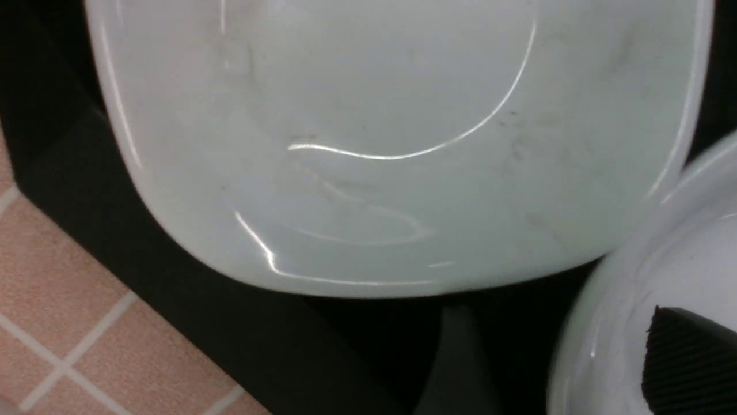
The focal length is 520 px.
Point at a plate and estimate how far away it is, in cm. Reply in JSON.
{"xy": [384, 147], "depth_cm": 13.2}
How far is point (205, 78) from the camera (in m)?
0.12
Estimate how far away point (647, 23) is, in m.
0.11
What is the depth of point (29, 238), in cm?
13.6
